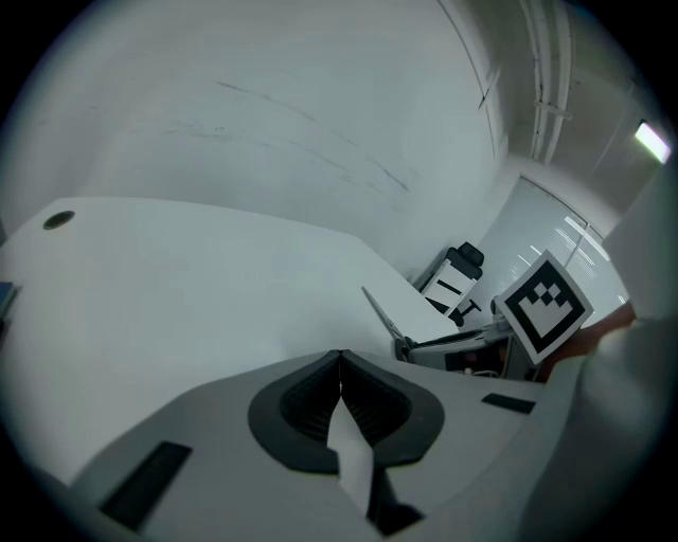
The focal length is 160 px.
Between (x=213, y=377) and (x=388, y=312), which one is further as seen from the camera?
(x=388, y=312)

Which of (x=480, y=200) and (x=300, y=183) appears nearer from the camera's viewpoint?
(x=300, y=183)

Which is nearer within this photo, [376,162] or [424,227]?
[376,162]

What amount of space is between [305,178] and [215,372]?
0.63 meters

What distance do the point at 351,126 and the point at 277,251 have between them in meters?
0.59

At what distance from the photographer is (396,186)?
803 millimetres

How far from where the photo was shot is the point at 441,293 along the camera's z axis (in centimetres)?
87.8

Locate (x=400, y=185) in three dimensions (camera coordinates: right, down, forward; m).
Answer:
(0.355, -0.488, 0.810)

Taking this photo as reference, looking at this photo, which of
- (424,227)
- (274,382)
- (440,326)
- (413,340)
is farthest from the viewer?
(424,227)

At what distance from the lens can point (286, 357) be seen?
0.14 m

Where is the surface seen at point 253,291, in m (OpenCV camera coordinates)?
(-0.102, 0.024, 0.178)

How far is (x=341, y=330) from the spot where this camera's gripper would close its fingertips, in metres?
0.09

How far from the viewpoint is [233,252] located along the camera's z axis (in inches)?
8.45

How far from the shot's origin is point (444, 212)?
4.075 ft

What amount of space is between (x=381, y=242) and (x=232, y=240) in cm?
93.8

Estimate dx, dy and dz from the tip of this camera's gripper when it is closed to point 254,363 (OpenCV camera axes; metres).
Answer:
(-0.079, 0.026, 0.006)

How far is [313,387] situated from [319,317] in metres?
0.12

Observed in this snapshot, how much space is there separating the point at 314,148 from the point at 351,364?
2.143 ft

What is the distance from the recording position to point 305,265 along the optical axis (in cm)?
27.9

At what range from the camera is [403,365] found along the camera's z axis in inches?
3.21

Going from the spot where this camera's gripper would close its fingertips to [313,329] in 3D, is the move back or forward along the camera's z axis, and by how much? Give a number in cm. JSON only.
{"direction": "forward", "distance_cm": 6.6}

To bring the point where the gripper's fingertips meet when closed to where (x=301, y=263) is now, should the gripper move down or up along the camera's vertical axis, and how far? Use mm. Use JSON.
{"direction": "up", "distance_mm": 68}

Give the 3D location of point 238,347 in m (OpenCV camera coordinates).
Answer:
(-0.088, 0.067, 0.120)

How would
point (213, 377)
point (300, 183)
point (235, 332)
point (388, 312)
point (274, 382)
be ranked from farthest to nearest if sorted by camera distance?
point (300, 183), point (388, 312), point (235, 332), point (213, 377), point (274, 382)

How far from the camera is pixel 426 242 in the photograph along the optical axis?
138.9 cm

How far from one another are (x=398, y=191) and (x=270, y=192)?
691 millimetres

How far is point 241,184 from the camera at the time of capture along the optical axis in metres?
0.45
